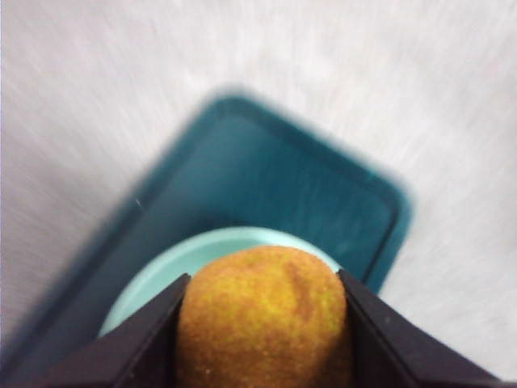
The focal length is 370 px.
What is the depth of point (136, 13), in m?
0.292
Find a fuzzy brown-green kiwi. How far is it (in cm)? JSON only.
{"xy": [262, 322], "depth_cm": 8.5}
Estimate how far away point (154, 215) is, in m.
0.231
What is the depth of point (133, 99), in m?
0.264
